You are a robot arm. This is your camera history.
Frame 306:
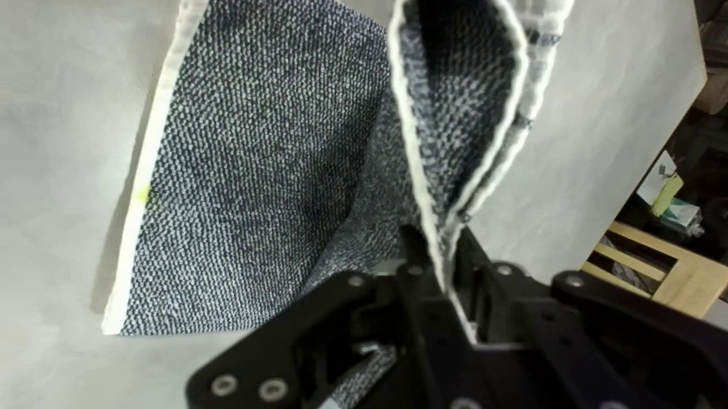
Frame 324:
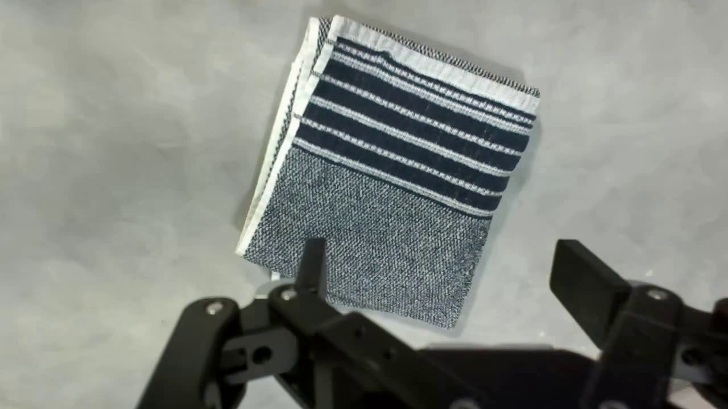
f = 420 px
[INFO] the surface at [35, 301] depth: 0.44 metres
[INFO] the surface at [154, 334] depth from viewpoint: 0.46 metres
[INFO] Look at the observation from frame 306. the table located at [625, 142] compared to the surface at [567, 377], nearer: The surface at [567, 377]
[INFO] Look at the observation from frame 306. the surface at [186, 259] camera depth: 0.26 metres
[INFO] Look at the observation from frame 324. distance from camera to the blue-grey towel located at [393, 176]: 0.39 metres
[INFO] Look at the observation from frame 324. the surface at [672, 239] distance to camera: 0.45 metres
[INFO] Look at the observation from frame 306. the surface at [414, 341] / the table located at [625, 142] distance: 0.66 metres
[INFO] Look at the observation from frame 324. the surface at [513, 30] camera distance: 0.37 metres
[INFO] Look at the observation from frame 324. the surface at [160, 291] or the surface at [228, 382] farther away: The surface at [160, 291]
